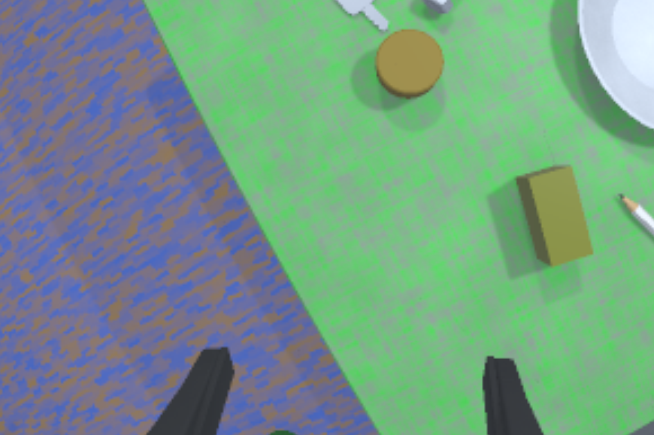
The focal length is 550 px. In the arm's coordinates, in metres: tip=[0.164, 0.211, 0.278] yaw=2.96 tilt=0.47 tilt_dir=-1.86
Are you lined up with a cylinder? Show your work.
Cylinder: at (409, 64)
Spot straight below the gripper: (370, 232)
Offset right in the image ≈ 0.023 m
Offset up in the image ≈ 0.109 m
Image right, in the arm's axes = (cos(yaw), sin(yaw)) = (cos(2.96), sin(2.96)) = (-0.984, 0.181)
Image up, in the arm's axes = (-sin(yaw), cos(yaw)) = (-0.181, -0.984)
Move = offset right · image right + offset up · image up = 0.023 · (-0.984, 0.181) + 0.109 · (-0.181, -0.984) = (-0.042, -0.103) m
Goal = tip + move = (0.164, 0.211) + (-0.042, -0.103) = (0.122, 0.108) m
Length of the move = √((-0.042)² + (-0.103)²) = 0.111 m
Lined up (within 0.02 m)? 0.111 ≥ 0.02, so no
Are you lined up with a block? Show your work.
Block: at (555, 215)
Spot straight below the gripper: (370, 232)
Offset right in the image ≈ 0.117 m
Offset up in the image ≈ 0.017 m
Image right, in the arm's axes = (cos(yaw), sin(yaw)) = (cos(2.96), sin(2.96)) = (-0.984, 0.181)
Image up, in the arm's axes = (-sin(yaw), cos(yaw)) = (-0.181, -0.984)
Move = offset right · image right + offset up · image up = 0.117 · (-0.984, 0.181) + 0.017 · (-0.181, -0.984) = (-0.118, 0.004) m
Goal = tip + move = (0.164, 0.211) + (-0.118, 0.004) = (0.046, 0.215) m
Length of the move = √((-0.118)² + 0.004²) = 0.118 m
Lined up (within 0.02 m)? 0.118 ≥ 0.02, so no
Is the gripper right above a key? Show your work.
Key: at (359, 1)
Spot straight below the gripper: (370, 232)
Offset right in the image ≈ -0.010 m
Offset up in the image ≈ 0.158 m
Image right, in the arm's axes = (cos(yaw), sin(yaw)) = (cos(2.96), sin(2.96)) = (-0.984, 0.181)
Image up, in the arm's axes = (-sin(yaw), cos(yaw)) = (-0.181, -0.984)
Move = offset right · image right + offset up · image up = -0.010 · (-0.984, 0.181) + 0.158 · (-0.181, -0.984) = (-0.019, -0.157) m
Goal = tip + move = (0.164, 0.211) + (-0.019, -0.157) = (0.145, 0.054) m
Length of the move = √((-0.019)² + (-0.157)²) = 0.158 m
Lined up (within 0.02 m)? 0.158 ≥ 0.02, so no
